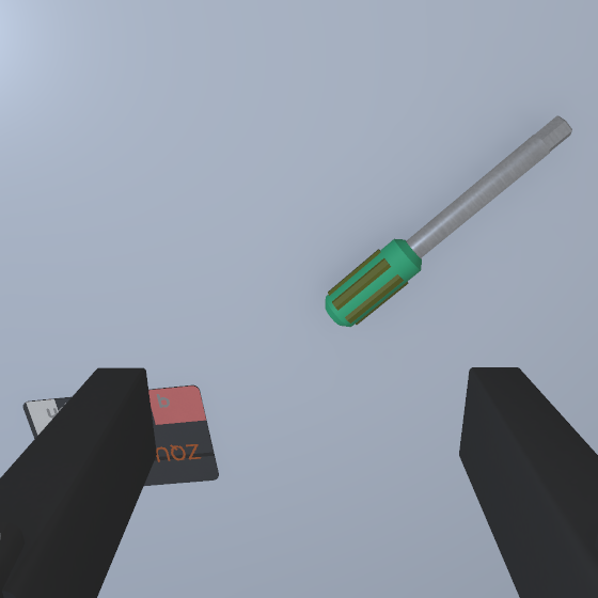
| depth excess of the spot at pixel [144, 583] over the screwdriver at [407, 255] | 9.0 centimetres. |
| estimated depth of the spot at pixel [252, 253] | 22.1 centimetres. |
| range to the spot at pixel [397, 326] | 23.0 centimetres. |
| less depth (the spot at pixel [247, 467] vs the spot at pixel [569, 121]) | The spot at pixel [569, 121]. |
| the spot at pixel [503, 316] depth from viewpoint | 22.7 centimetres. |
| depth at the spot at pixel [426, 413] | 24.5 centimetres. |
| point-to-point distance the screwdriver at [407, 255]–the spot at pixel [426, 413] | 8.4 centimetres. |
